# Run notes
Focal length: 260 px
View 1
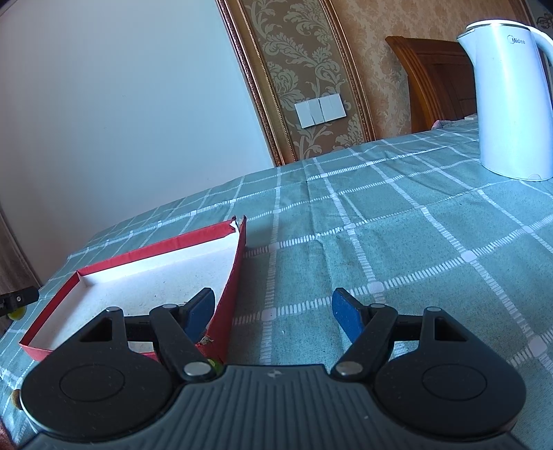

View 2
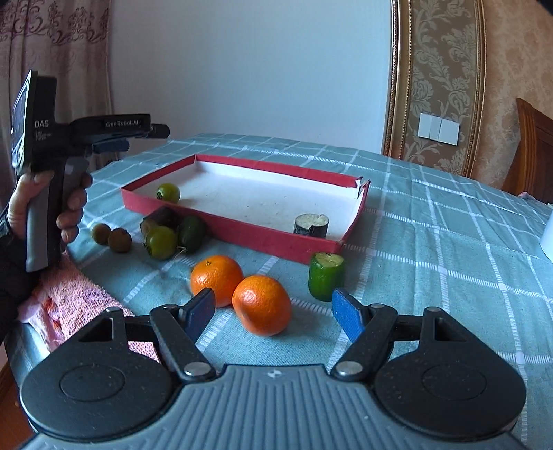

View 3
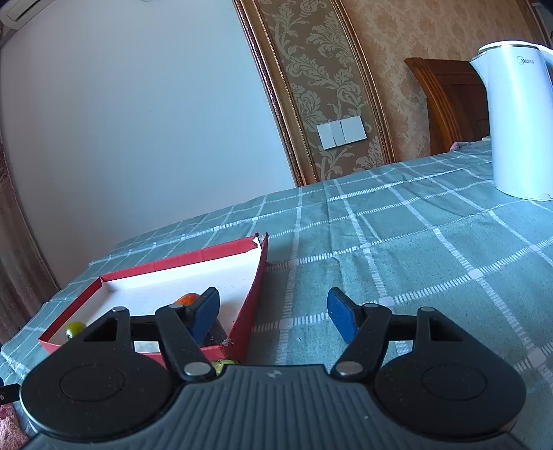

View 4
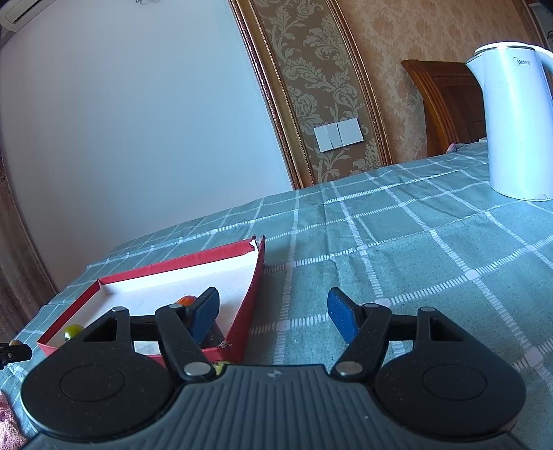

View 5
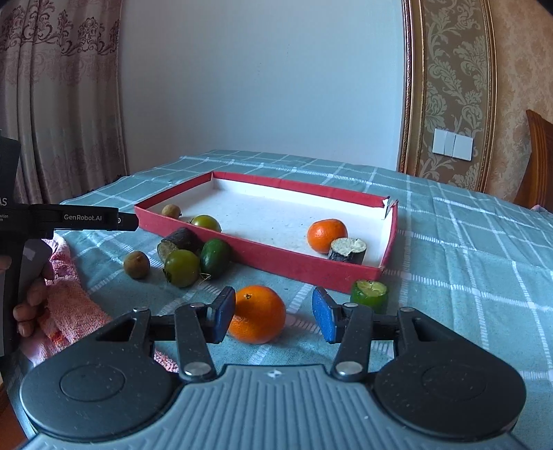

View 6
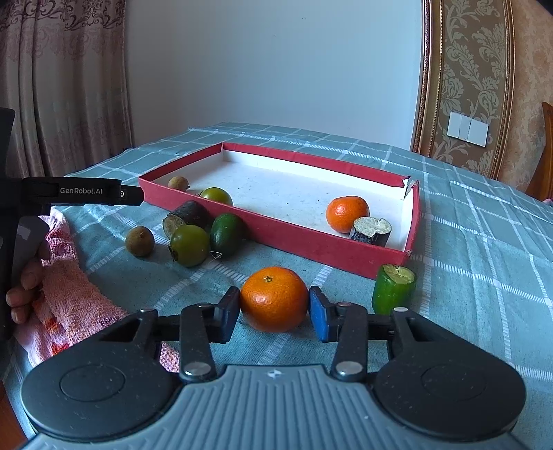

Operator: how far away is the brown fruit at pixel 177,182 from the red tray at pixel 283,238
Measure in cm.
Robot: 17.1 cm
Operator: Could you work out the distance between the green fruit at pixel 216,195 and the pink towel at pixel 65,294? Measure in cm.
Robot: 17.8 cm
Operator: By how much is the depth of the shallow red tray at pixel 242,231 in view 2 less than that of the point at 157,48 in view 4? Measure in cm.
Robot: 46.3 cm
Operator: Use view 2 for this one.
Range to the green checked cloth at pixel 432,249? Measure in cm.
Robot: 28.0 cm
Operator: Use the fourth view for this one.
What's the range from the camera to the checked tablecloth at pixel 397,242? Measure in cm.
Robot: 28.1 cm
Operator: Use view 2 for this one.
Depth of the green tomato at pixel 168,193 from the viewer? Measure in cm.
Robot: 33.7 cm
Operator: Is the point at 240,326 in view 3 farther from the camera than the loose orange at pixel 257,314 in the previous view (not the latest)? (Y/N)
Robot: Y
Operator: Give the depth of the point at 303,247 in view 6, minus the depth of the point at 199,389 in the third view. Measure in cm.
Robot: 17.5 cm
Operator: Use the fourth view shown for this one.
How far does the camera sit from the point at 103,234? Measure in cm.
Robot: 91.9 cm
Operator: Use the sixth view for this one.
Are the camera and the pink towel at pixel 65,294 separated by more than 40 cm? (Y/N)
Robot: N
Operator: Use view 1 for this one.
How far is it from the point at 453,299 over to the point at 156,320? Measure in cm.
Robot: 18.7 cm
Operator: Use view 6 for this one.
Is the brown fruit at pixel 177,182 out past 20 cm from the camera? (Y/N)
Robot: Y
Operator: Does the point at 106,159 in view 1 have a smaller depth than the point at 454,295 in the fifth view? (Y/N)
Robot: N
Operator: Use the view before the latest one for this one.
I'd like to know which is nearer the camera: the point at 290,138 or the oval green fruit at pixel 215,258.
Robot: the oval green fruit at pixel 215,258
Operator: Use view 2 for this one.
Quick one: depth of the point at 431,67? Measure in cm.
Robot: 65.7 cm
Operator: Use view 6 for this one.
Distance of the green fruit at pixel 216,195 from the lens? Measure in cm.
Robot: 26.6 cm
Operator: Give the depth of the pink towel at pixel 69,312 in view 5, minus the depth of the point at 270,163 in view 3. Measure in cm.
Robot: -73.5 cm
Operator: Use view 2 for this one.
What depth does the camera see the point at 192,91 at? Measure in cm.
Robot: 94.2 cm
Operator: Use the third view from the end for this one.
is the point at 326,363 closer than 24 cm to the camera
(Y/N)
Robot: Y
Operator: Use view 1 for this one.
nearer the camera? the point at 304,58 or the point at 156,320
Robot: the point at 156,320
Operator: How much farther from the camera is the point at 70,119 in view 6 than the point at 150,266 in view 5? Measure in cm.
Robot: 47.5 cm
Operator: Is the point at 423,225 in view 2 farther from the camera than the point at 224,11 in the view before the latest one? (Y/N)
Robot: N
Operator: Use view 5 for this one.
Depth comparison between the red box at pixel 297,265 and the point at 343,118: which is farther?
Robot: the point at 343,118
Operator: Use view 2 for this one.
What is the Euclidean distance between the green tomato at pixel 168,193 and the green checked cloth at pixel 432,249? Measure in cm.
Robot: 35.8 cm
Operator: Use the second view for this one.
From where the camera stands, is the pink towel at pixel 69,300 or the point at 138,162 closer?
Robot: the pink towel at pixel 69,300
